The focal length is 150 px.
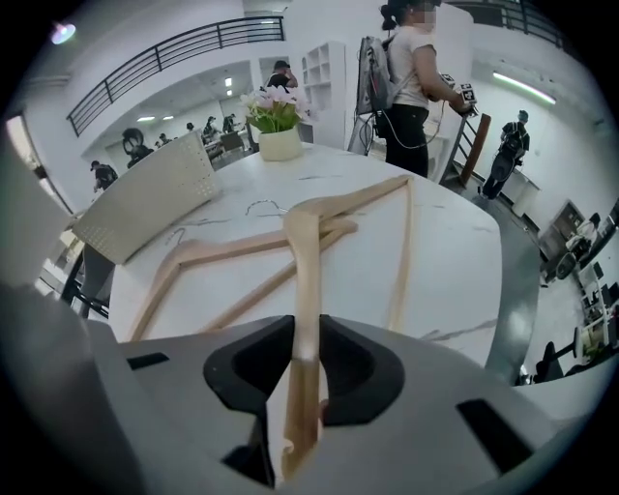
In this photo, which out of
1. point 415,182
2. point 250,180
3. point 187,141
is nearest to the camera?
point 187,141

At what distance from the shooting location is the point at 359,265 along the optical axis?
15.9cm

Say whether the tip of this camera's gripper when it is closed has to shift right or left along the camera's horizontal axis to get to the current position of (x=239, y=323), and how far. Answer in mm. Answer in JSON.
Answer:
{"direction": "left", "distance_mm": 62}

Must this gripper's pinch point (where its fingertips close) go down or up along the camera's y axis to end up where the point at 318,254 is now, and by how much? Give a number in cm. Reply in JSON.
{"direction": "up", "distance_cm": 4.3}

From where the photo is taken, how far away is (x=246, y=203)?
10.18 inches

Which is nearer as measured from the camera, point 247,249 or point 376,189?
point 247,249

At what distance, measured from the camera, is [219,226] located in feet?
0.740

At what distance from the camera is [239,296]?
0.147m

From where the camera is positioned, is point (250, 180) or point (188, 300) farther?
point (250, 180)

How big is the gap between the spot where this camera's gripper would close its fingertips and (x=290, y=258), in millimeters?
76

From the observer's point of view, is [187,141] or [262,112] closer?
[187,141]

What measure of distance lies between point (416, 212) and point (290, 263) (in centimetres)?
21.5

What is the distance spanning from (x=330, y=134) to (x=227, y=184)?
242.7 cm

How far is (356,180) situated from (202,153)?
30.8 centimetres

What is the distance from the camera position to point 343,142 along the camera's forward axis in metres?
2.180

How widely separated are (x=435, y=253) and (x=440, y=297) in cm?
6.1

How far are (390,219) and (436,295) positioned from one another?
12.0 centimetres

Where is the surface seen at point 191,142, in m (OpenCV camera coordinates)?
(-0.207, -0.182, 0.186)

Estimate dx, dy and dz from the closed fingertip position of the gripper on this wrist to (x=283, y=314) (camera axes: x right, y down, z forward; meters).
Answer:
(-0.017, 0.014, 0.026)

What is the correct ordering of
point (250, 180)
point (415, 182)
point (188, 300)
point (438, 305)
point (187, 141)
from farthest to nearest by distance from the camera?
point (250, 180) > point (415, 182) > point (187, 141) > point (188, 300) > point (438, 305)

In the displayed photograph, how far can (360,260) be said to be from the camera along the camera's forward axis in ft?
0.534

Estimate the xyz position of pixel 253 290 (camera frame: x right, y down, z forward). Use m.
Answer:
(-0.059, 0.050, 0.150)

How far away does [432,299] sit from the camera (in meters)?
0.124

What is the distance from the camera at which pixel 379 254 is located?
0.540 feet

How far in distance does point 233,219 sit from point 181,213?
14.8cm

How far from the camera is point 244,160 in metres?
0.433

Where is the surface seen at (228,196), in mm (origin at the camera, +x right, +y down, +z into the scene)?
(-172, -105, 286)
